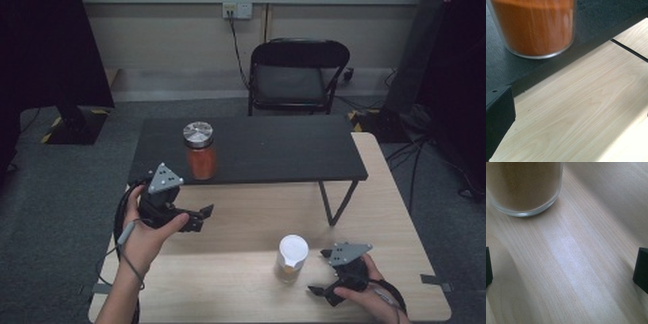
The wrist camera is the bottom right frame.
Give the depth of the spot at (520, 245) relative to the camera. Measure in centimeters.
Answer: 13.3 cm.
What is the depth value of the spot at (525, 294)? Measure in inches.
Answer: Roughly 4.5 in.
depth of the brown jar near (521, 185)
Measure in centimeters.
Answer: I'd say 11.3 cm.
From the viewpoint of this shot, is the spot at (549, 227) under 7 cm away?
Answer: no
